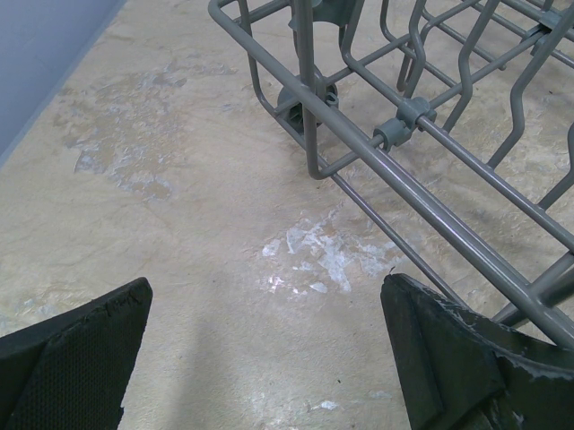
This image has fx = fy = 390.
Camera distance of the spot at pixel [480, 65]? I need it in inches. Leave out the unit. 9.8
Is distance camera to the spot at pixel [95, 306] smaller than 1.9 inches? No.
I'm checking: the spot at pixel [62, 81] further than 20 inches from the camera? No.
Which is the far one, the spot at pixel [135, 271] or the spot at pixel [152, 48]? spot at pixel [152, 48]
